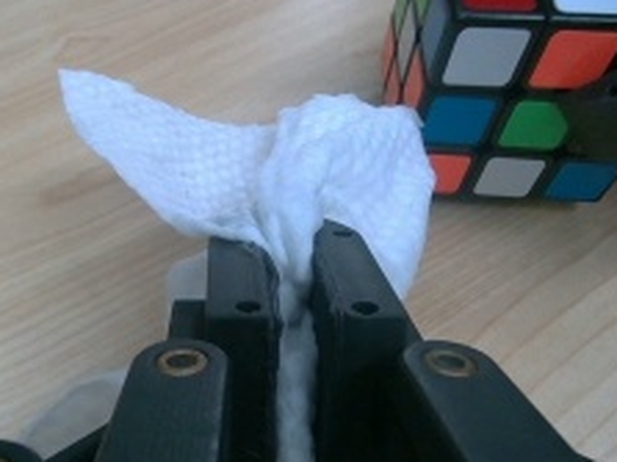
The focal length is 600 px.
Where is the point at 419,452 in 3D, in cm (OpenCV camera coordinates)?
(1.1, 2.4, 6.5)

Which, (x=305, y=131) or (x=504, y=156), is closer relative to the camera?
(x=305, y=131)

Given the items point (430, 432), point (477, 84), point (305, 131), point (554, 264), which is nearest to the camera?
point (430, 432)

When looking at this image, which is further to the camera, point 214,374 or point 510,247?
point 510,247

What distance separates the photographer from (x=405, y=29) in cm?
16.7

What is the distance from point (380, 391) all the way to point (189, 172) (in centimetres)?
5.8

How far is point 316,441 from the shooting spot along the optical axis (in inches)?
3.31

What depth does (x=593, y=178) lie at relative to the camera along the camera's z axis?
165 millimetres

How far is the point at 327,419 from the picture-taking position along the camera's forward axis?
0.080 m

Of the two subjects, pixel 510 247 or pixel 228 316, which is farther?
pixel 510 247

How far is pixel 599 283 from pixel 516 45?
0.072 metres

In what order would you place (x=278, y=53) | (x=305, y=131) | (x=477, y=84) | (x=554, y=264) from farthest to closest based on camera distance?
(x=278, y=53) → (x=554, y=264) → (x=477, y=84) → (x=305, y=131)

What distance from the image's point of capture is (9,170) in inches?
6.59

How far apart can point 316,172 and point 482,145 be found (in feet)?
0.210

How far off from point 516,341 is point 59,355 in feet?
0.367

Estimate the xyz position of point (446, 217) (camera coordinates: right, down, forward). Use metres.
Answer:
(0.038, -0.004, 0.177)

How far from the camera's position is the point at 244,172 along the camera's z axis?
0.113 meters

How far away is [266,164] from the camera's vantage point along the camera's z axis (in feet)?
0.357

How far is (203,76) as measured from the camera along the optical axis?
20.1cm

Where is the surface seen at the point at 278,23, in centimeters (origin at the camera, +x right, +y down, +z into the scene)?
(-1.2, -7.6, 22.3)

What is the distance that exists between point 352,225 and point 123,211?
8.0cm

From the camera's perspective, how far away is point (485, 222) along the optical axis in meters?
0.178

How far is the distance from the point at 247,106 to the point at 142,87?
0.117ft
